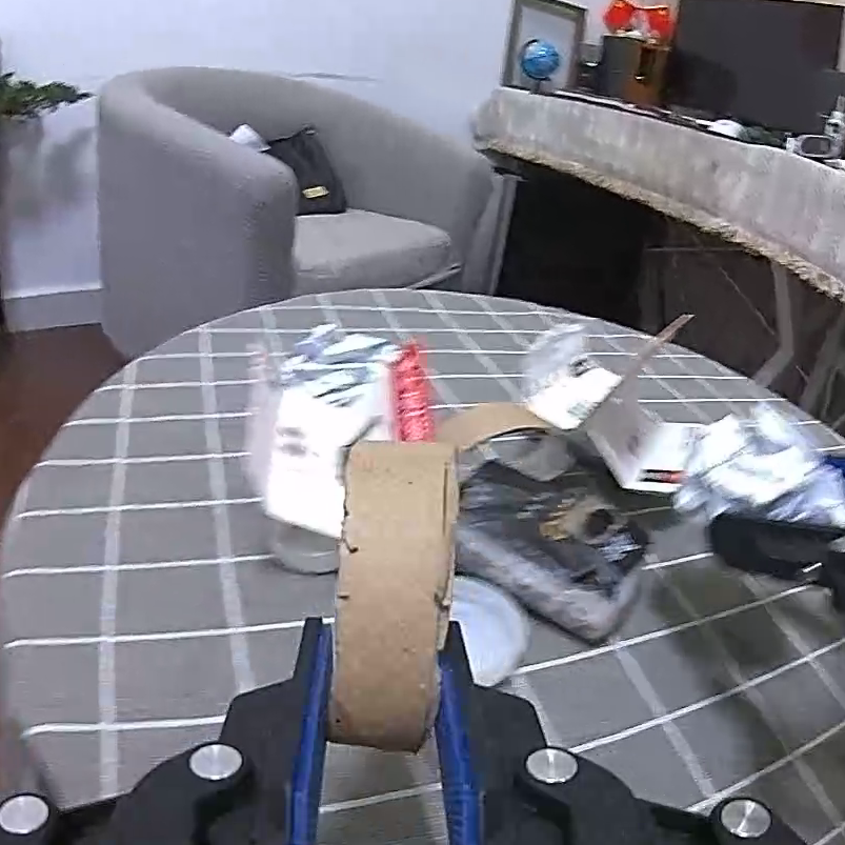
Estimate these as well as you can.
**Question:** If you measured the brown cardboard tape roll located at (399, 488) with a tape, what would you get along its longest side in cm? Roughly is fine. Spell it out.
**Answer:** Six centimetres

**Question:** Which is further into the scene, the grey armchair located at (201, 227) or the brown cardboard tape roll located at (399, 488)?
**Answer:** The grey armchair

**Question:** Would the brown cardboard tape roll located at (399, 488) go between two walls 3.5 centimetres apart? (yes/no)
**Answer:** Yes

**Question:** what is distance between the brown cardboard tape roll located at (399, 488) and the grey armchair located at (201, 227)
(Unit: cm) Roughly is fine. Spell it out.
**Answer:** Ninety-one centimetres

